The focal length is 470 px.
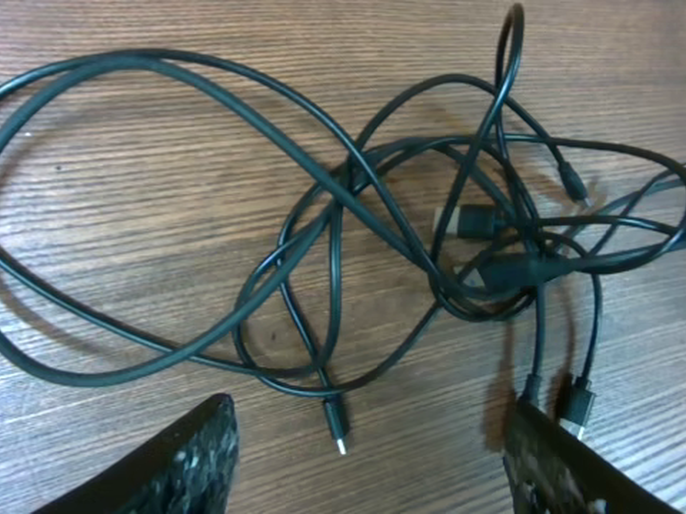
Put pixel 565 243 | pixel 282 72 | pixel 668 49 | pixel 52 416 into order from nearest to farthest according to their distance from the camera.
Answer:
pixel 52 416
pixel 282 72
pixel 565 243
pixel 668 49

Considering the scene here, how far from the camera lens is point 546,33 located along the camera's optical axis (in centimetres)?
23.3

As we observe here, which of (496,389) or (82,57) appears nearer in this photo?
(82,57)

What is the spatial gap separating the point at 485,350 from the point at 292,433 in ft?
0.306

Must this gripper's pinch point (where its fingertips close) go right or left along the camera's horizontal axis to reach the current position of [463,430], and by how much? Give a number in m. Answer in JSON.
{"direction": "right", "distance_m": 0.048}

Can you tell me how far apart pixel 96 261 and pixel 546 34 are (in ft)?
0.771

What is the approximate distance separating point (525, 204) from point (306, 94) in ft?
0.372

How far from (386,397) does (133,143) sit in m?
0.142

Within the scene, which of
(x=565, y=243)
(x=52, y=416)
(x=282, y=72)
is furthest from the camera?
(x=565, y=243)

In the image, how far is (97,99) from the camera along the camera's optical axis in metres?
0.177

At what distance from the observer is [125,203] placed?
17.6 cm

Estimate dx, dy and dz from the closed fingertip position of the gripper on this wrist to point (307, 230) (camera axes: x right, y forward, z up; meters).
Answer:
(-0.020, 0.088, 0.044)

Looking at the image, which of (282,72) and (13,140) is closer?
(13,140)

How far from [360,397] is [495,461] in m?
0.073

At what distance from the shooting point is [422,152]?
205 millimetres

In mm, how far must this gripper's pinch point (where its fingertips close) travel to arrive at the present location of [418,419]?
113

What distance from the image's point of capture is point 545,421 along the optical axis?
0.078m

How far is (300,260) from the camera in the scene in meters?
0.191

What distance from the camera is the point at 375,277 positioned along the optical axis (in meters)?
0.199

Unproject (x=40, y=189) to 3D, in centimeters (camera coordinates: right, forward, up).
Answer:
(-10.5, 17.0, 2.4)

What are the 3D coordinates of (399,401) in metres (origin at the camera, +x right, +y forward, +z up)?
(0.024, 0.197, -0.062)

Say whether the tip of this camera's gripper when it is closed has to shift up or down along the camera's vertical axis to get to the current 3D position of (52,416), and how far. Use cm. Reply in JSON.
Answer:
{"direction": "down", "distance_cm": 2.1}

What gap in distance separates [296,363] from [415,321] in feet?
0.178

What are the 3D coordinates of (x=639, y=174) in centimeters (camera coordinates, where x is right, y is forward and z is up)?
(16.4, 24.3, 4.5)

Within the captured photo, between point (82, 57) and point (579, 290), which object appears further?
point (579, 290)

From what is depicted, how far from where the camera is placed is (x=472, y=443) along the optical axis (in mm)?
205

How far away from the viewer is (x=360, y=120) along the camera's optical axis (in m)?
0.203
